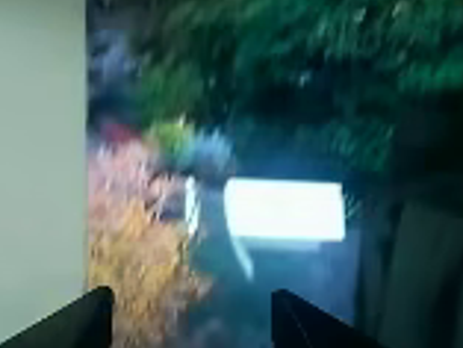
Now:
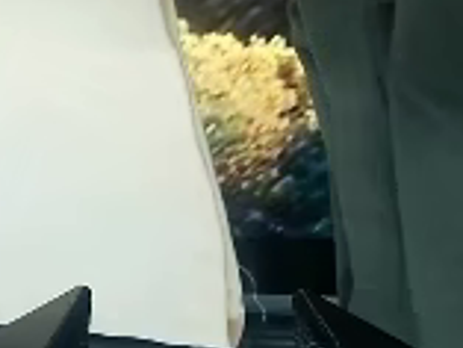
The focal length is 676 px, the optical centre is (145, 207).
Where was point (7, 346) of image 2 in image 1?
on the gripper
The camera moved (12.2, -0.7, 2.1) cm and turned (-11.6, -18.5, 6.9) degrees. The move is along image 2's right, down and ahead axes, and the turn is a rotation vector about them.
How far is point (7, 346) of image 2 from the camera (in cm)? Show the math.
Same point in image 1: it moves with the camera, so can't triangulate
Depth ≈ 12.6 cm
